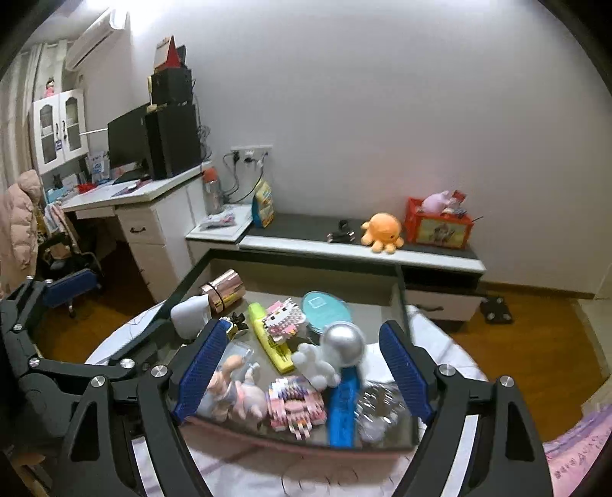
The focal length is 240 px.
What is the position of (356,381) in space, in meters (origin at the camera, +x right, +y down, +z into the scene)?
(0.054, 0.117, 0.206)

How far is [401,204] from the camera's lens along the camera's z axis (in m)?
1.166

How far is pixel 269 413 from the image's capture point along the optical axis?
0.180m

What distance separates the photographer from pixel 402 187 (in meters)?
1.112

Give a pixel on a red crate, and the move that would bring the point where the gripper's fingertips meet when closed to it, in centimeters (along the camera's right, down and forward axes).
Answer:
[440,226], offset (65.4, -20.5, 83.3)

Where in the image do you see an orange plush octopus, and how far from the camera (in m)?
(383, 229), 0.957 m

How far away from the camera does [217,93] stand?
98.8 cm

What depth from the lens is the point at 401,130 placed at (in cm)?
95.0

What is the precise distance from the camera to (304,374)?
19.6 centimetres

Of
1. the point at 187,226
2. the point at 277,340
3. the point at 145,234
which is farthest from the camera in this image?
the point at 187,226

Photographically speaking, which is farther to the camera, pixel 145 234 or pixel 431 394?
pixel 145 234

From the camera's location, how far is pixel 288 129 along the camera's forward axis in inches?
41.86

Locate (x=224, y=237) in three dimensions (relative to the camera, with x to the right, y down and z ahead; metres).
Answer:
(-0.352, -0.115, 1.048)

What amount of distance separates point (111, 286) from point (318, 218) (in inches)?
66.08

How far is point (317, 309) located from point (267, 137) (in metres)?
1.113

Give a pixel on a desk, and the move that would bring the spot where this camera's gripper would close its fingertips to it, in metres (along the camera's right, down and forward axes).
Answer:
(126, 199), offset (-0.793, -0.321, 0.701)

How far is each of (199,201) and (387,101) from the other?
1.096 m

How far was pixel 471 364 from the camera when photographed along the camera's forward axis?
216mm

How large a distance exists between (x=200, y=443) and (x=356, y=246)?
37.09 inches

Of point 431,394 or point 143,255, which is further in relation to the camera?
point 143,255
